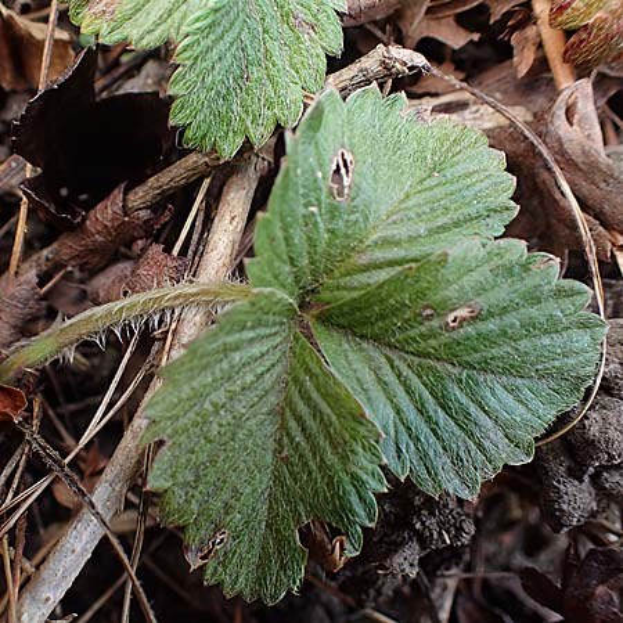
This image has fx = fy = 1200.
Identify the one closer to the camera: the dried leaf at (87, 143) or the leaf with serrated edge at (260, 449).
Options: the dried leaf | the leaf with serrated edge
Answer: the leaf with serrated edge
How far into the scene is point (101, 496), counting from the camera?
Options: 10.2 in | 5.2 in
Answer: 5.2 in
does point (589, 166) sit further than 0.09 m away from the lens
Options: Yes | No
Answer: Yes
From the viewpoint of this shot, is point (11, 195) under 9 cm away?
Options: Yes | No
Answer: No
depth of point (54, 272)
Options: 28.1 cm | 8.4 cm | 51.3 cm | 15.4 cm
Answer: 15.4 cm
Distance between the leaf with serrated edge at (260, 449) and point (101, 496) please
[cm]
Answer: 2.2 cm
